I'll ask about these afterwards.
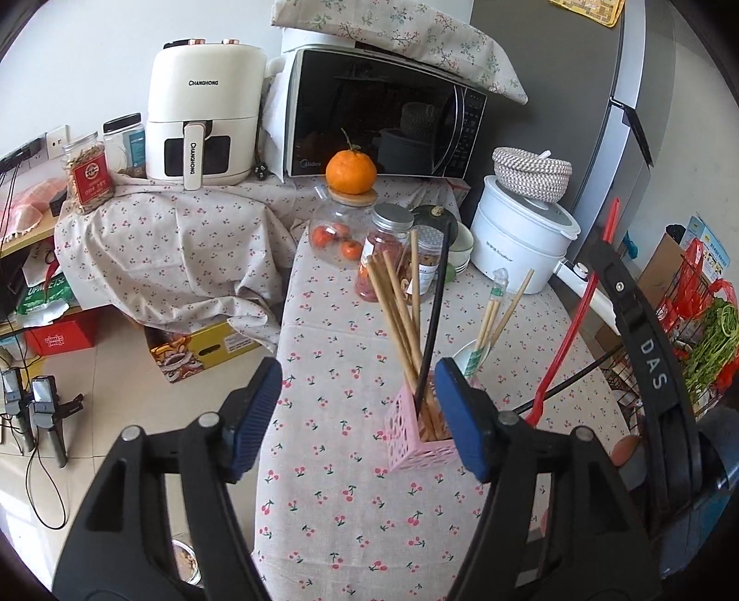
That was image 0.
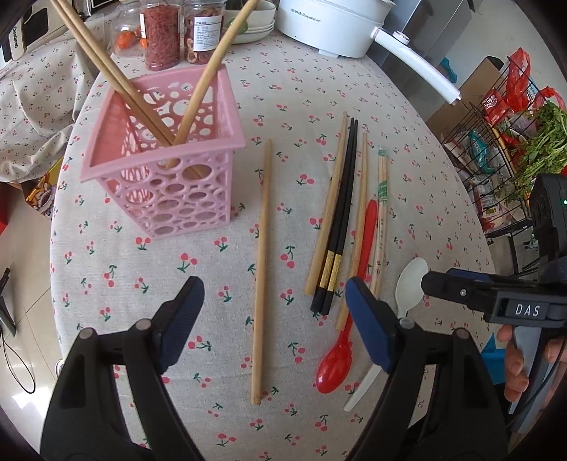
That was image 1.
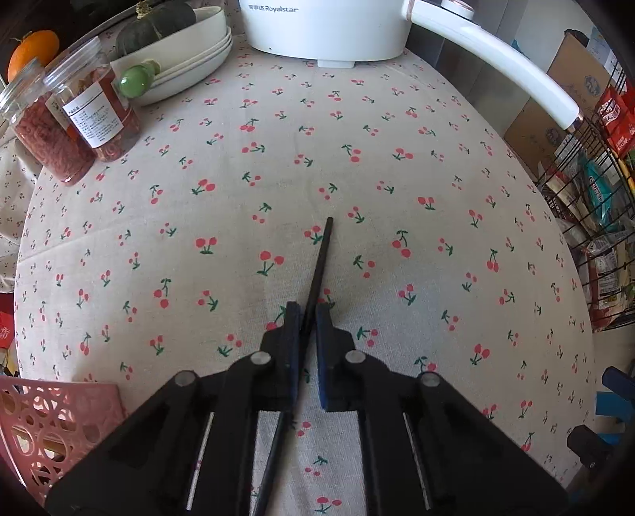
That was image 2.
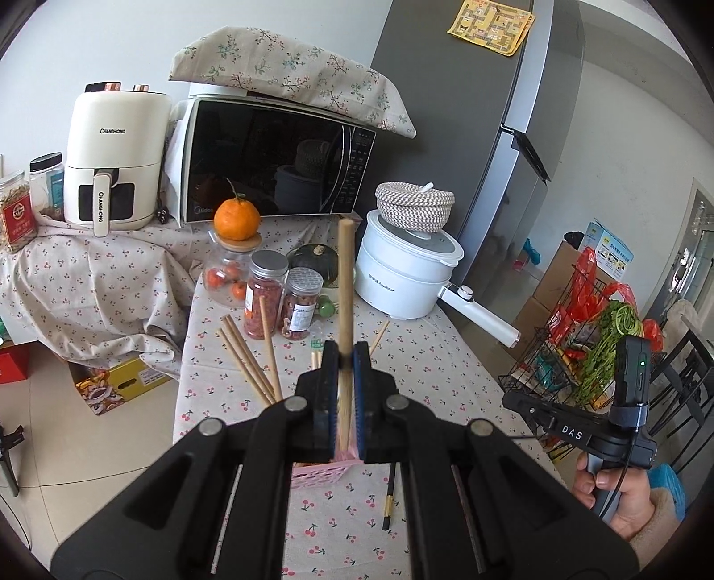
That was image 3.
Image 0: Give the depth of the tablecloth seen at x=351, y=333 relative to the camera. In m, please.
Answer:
0.396 metres.
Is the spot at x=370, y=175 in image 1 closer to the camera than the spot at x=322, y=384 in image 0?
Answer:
Yes.
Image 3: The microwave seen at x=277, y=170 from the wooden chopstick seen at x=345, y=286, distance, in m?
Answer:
0.484 metres.
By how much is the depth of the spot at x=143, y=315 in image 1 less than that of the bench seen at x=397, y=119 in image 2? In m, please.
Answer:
0.052 metres.
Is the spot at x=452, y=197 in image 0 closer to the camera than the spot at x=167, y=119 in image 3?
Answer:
No.
